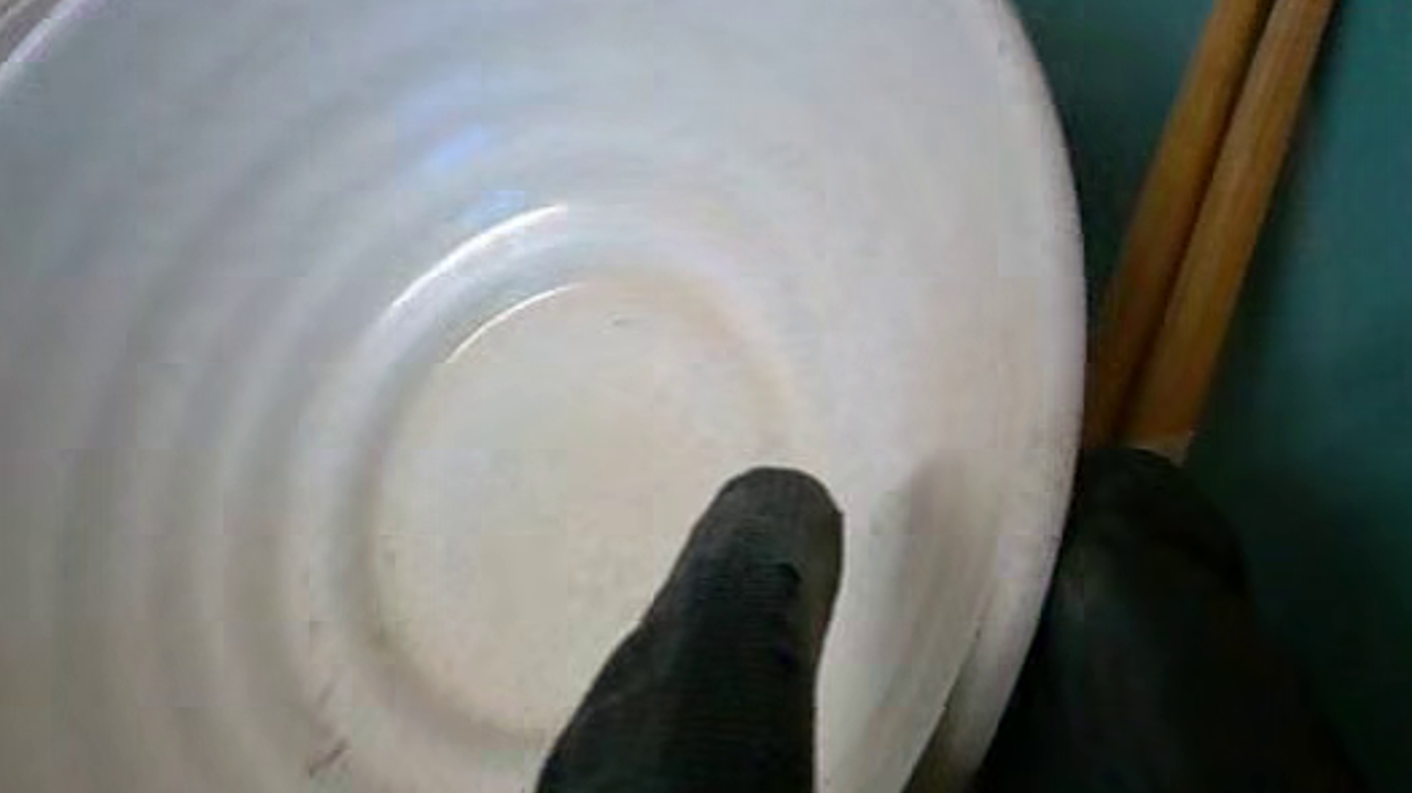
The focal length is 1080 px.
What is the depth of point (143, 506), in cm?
15.4
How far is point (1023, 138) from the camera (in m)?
0.087
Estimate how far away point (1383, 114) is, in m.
0.125
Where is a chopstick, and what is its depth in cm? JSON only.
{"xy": [1157, 399], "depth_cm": 11.7}
